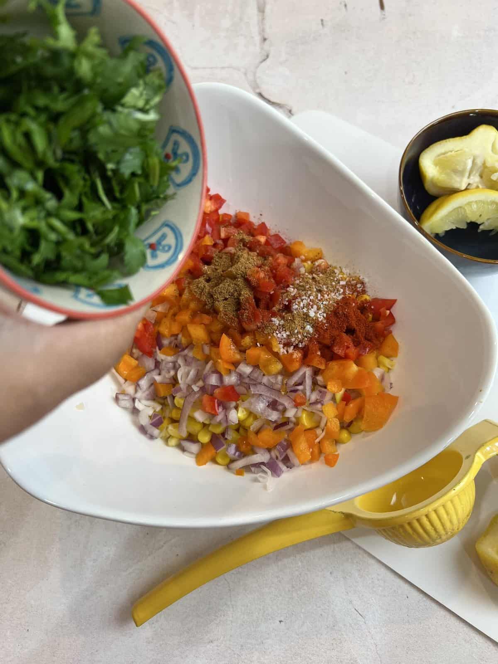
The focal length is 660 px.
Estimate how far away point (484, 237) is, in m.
0.42
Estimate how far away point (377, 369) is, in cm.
39.8
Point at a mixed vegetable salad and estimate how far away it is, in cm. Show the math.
Position in the image: (260, 352)
Edge pixels: (133, 345), (394, 362)
Size in the image = sqrt((394 - 133)**2 + (362 - 345)**2) = 262 px
Actual size ~ 15.7 cm
Distance from the camera = focal length * actual size / size in the image = 660 * 15.7 / 262 = 39.5 cm
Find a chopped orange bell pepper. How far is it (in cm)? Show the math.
Position in the image: (345, 374)
Edge pixels: (325, 368), (367, 380)
Size in the image = sqrt((367 - 325)**2 + (380 - 368)**2) = 44 px
Actual size ~ 2.5 cm
Distance from the camera = focal length * actual size / size in the image = 660 * 2.5 / 44 = 37.5 cm
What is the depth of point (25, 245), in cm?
26.5
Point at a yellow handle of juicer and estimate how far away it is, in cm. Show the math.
Position in the image: (239, 557)
Edge pixels: (131, 611), (340, 513)
Size in the image = sqrt((340 - 131)**2 + (611 - 513)**2) = 231 px
Actual size ~ 14.8 cm
Distance from the camera = focal length * actual size / size in the image = 660 * 14.8 / 231 = 42.3 cm
